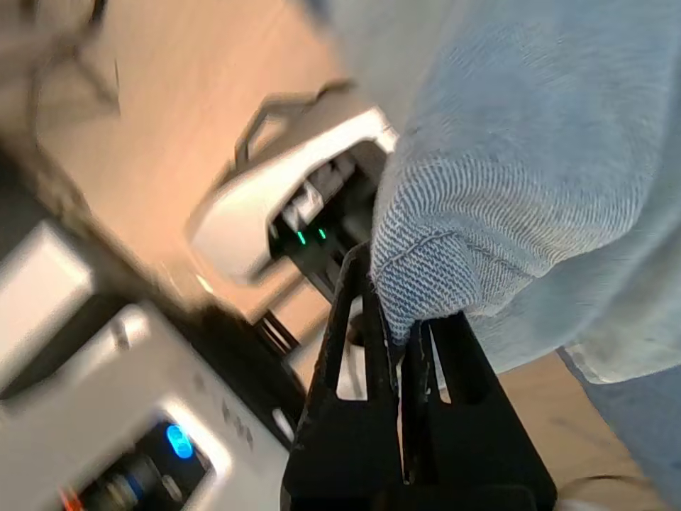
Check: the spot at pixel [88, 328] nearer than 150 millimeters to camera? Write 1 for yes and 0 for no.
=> 0
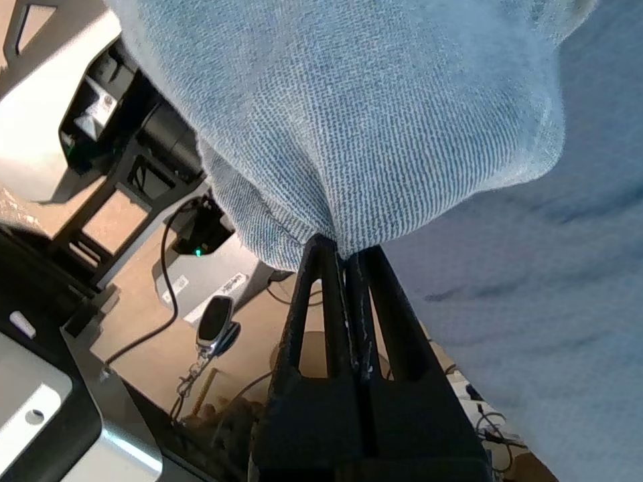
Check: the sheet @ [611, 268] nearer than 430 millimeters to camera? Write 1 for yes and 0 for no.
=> 1
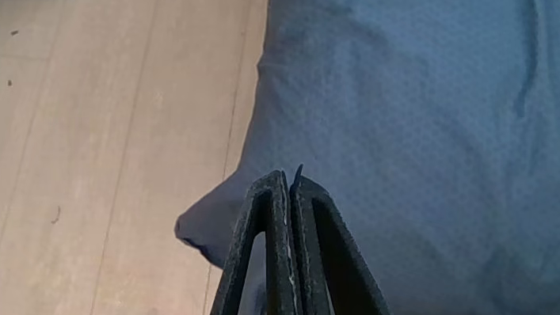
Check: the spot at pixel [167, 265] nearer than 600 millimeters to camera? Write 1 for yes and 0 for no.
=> 0
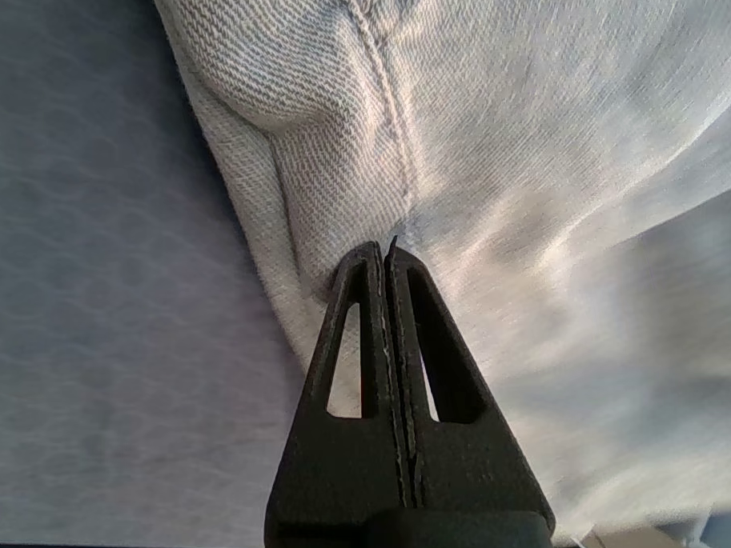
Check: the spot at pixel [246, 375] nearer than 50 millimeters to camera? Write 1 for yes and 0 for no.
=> 0
